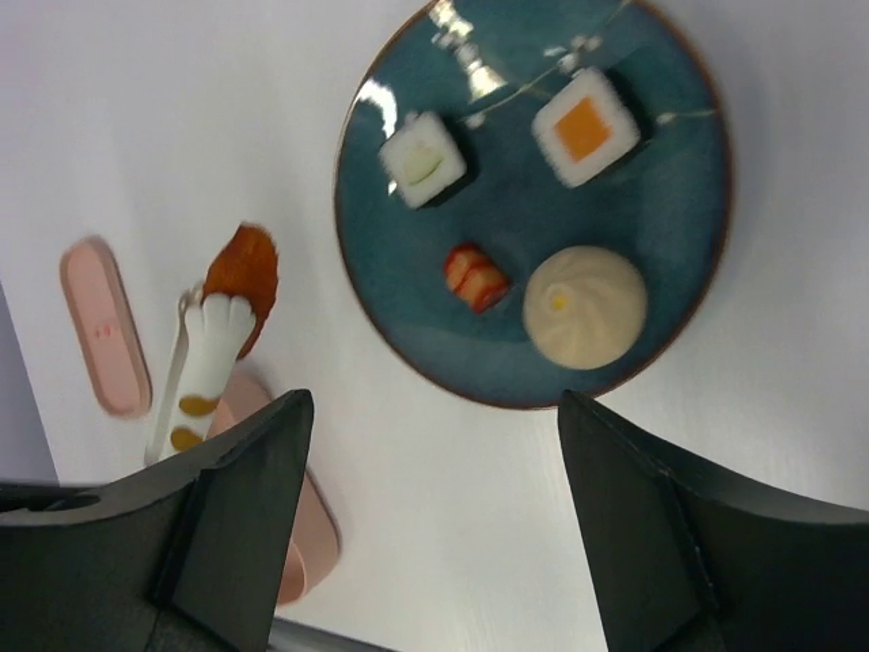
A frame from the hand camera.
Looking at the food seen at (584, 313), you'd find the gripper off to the left in this shot.
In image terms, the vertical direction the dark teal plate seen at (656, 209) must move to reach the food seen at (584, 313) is down.
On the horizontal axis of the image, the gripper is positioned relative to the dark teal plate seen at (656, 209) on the left.
